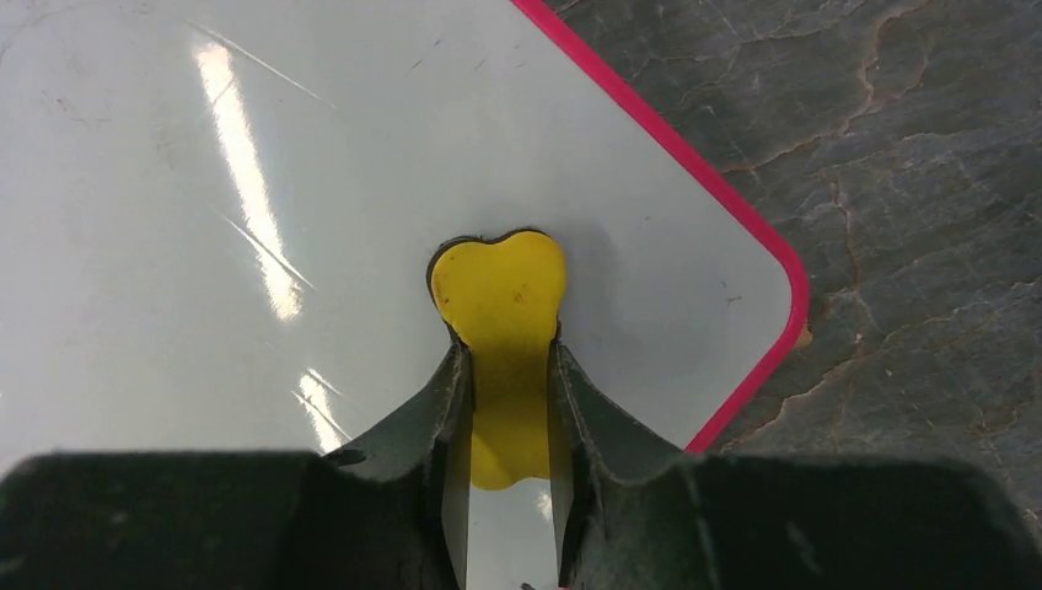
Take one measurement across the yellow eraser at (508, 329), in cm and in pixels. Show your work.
True size: about 6.7 cm
Opposite edges: (490, 242), (541, 478)
Apparent size = sqrt((541 - 490)^2 + (478 - 242)^2) = 241 px
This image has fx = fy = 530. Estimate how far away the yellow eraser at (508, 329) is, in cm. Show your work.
Distance from the camera = focal length * true size / apparent size = 530 * 6.7 / 241 = 14.7 cm
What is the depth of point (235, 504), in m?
0.033
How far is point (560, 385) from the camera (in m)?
0.111
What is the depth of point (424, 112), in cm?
14.9
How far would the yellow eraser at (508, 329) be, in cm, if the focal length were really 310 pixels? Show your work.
Distance from the camera = focal length * true size / apparent size = 310 * 6.7 / 241 = 8.6 cm
